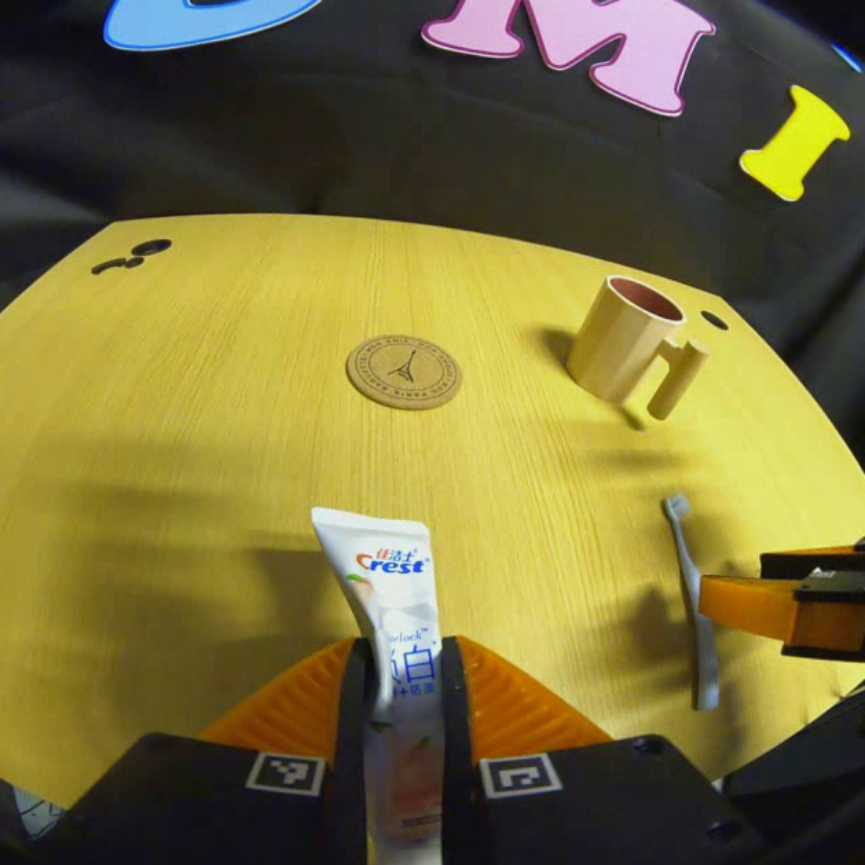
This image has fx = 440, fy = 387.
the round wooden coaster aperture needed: 3.5 inches
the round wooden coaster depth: 13.4 inches
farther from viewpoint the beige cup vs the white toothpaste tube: The beige cup
